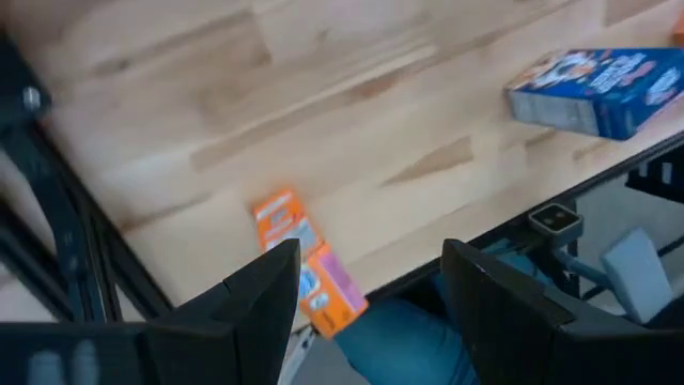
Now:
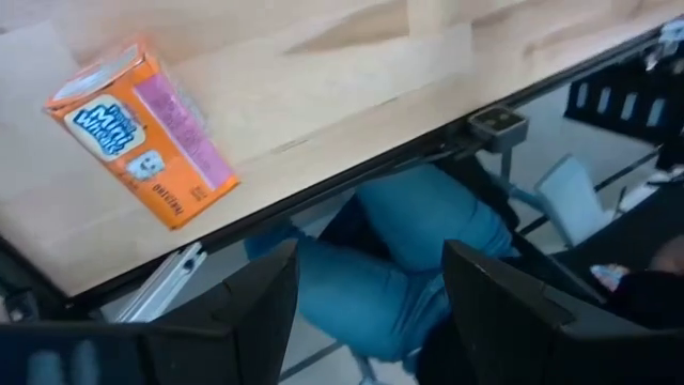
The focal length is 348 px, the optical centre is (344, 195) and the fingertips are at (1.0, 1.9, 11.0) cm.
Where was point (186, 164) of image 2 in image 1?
[341, 299]
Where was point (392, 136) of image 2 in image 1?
[464, 234]
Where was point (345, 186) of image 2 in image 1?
[427, 274]
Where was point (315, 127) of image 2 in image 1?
[403, 233]
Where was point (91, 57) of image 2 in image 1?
[255, 206]
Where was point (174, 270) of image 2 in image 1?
[296, 348]
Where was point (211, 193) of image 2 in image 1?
[352, 315]
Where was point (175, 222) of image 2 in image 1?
[330, 333]
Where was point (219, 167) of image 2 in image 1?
[358, 297]
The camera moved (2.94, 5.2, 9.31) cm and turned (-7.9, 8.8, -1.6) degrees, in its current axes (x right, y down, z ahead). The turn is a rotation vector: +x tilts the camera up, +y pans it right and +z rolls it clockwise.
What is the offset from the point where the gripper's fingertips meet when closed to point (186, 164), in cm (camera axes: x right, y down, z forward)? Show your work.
In image 1: (341, 299)
Lens distortion: small
Without the rotation = (341, 299) rotated by (7.9, -8.8, 1.6) degrees = (286, 249)
Disparity in x = 286 - 186 = 100 px
Pixels from centre = 286 - 344 = -58 px
Depth = (focal length * move right - pixels from centre * move ahead) / disparity = (348 * 2.94 - (-58) * 9.31) / 100 = (1023.12 - (-539.98)) / 100 = 1563.1 / 100 = 15.6 cm
Right of the camera = (x - centre x) * depth / focal length = (186 - 344) * 15.6 / 348 = -7.1 cm
Down from the camera = (y - centre y) * depth / focal length = (164 - 195) * 15.6 / 348 = -1.4 cm
Offset = (right, down, depth) - fingertips = (-7.1, -1.4, 15.6) - (1.0, 1.9, 11.0) = (-8.1, -3.3, 4.6) cm
Would closing now pinch that exact spot? no
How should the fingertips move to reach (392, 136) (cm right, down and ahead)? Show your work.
In image 1: (464, 234)
Lens distortion: small
Without the rotation = (464, 234) rotated by (7.9, -8.8, 1.6) degrees = (406, 188)
Disparity in y = 188 - 136 = 52 px
Pixels from centre = 188 - 195 = -7 px
Depth = (focal length * move down - pixels from centre * move ahead) / disparity = (348 * 5.2 - (-7) * 9.31) / 52 = (1809.6 - (-65.17)) / 52 = 1874.77 / 52 = 36.1 cm
Right of the camera = (x - centre x) * depth / focal length = (392 - 344) * 36.1 / 348 = 5.0 cm
Down from the camera = (y - centre y) * depth / focal length = (136 - 195) * 36.1 / 348 = -6.1 cm
Offset = (right, down, depth) - fingertips = (5.0, -6.1, 36.1) - (1.0, 1.9, 11.0) = (4.0, -8.0, 25.1) cm
Would closing now pinch that exact spot? no
